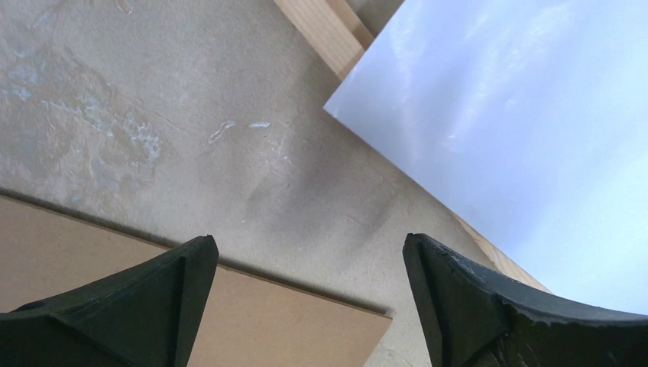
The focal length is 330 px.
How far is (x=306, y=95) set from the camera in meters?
0.146

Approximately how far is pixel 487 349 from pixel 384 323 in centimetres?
12.4

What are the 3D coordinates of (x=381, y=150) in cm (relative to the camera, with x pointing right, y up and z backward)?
(2.3, 1.6, -14.5)

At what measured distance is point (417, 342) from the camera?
0.213 meters

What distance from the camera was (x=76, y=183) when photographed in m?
0.170

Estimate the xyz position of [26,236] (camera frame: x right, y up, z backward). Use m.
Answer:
(-0.173, -0.028, -0.185)

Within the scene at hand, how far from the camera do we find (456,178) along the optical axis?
152 millimetres

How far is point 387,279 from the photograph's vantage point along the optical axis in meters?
0.190

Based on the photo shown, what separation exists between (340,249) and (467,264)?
88 millimetres

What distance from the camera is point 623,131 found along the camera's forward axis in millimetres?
142

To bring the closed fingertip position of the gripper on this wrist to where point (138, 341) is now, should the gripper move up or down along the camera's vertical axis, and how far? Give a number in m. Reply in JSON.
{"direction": "down", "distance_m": 0.017}

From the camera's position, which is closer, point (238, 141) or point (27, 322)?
point (27, 322)

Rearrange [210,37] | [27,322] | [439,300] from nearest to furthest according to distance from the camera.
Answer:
[27,322], [439,300], [210,37]

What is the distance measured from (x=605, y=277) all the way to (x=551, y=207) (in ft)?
0.195

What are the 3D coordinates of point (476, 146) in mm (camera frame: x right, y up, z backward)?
(66, 18, -147)

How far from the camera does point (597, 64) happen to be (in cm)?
13.1

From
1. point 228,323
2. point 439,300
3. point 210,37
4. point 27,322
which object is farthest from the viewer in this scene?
point 228,323

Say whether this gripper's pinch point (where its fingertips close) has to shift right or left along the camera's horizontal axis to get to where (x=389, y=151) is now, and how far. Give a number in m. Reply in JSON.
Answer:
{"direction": "right", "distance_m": 0.034}

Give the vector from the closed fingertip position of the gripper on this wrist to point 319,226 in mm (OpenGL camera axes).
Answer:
(3, 4, -27)

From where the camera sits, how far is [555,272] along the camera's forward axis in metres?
0.174

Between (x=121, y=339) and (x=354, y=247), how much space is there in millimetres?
119

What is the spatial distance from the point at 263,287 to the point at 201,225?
5.1 cm

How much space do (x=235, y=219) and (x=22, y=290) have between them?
6.14 inches

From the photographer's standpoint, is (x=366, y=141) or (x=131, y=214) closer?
(x=366, y=141)

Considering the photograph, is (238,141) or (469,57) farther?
(238,141)

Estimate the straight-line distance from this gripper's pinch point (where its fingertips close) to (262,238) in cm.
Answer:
4.3

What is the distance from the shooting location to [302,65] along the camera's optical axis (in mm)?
140
